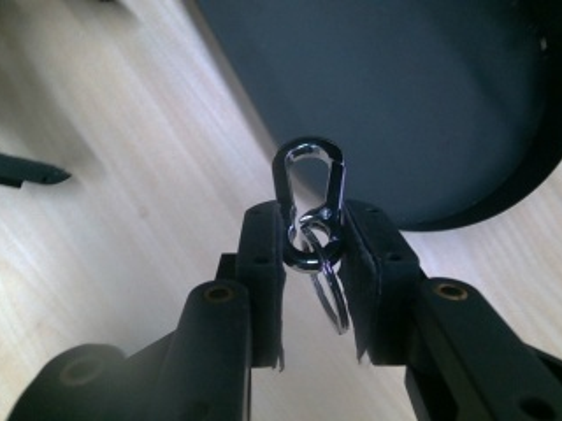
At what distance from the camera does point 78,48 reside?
0.651ft

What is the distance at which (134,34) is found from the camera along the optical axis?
0.651 ft

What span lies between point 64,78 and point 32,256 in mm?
96

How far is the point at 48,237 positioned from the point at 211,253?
87 millimetres

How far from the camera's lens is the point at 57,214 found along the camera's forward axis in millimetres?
200

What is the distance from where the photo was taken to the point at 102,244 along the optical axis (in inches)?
7.94

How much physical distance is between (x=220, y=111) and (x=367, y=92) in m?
0.078

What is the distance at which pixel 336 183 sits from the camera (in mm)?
109

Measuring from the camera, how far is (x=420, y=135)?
0.201m

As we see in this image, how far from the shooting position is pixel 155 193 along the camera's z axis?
0.661 feet

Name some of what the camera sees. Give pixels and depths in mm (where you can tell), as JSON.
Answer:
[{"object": "tray", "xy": [432, 97], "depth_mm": 201}, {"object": "silver key ring", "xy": [332, 293]}, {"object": "carabiner", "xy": [309, 188], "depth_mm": 202}]

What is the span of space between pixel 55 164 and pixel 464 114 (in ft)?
0.714

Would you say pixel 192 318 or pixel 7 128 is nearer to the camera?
pixel 192 318

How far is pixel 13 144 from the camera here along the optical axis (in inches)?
7.86

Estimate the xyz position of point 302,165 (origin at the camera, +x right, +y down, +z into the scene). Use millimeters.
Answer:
(11, -23, 200)

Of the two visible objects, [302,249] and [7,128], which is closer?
[302,249]

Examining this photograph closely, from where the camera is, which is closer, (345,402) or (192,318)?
(192,318)

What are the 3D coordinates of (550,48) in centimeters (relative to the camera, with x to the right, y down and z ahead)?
(13.7, -8.3, 19.4)
